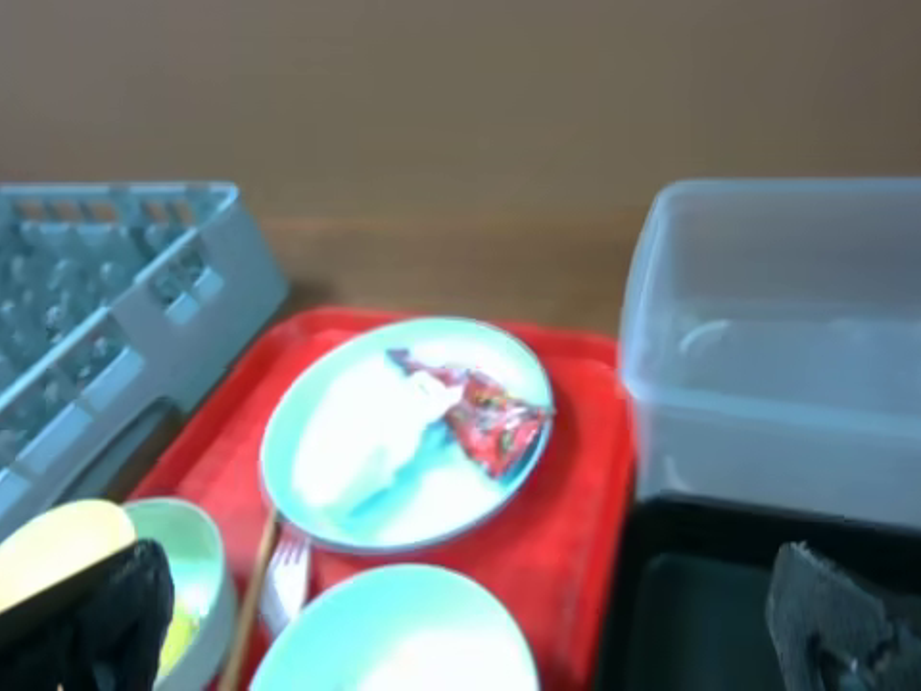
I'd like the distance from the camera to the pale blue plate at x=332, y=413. 425 mm
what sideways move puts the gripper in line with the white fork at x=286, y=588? 99 mm to the left
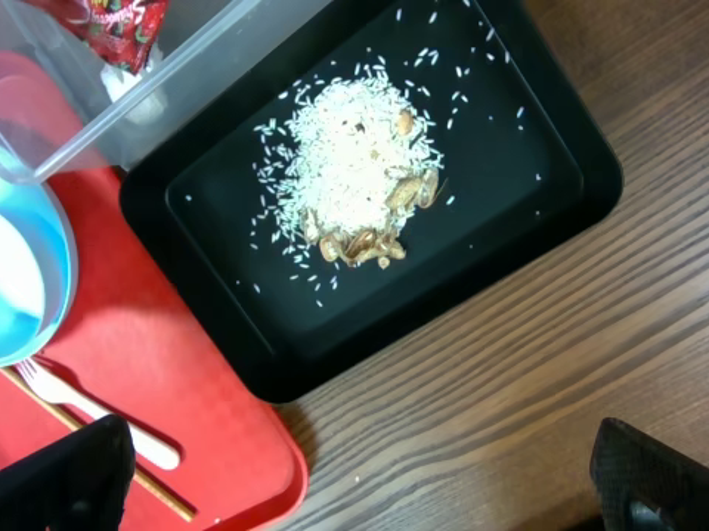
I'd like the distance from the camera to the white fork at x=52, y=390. 390 mm
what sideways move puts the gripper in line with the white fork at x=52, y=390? 255 mm to the left
